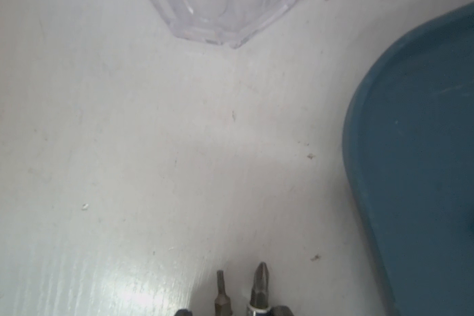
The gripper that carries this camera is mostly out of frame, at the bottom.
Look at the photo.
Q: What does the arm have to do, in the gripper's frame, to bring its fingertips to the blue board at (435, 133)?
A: 0.082 metres right, 0.064 metres up and 0.026 metres forward
